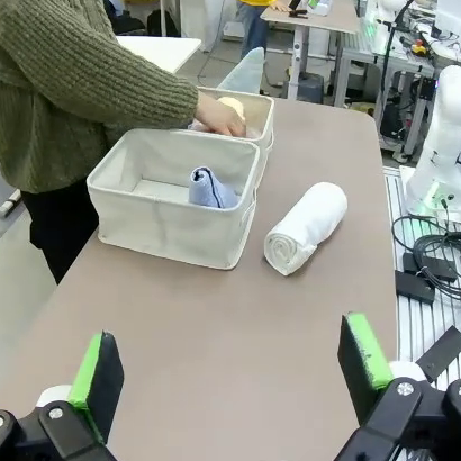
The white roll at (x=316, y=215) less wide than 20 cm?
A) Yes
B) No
A
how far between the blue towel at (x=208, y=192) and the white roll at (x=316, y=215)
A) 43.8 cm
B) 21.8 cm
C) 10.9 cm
B
